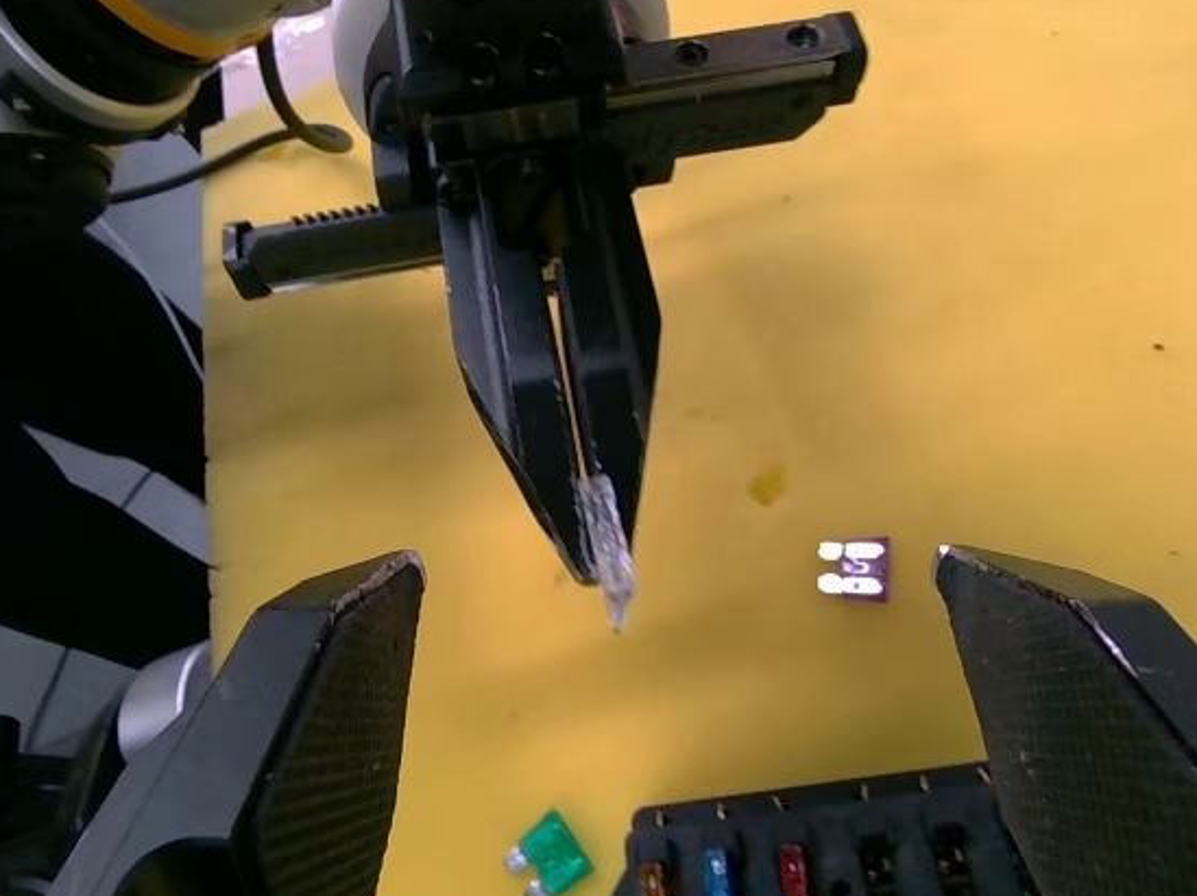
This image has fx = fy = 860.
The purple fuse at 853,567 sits 22.7 cm from the camera.
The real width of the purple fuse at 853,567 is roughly 1.6 cm.
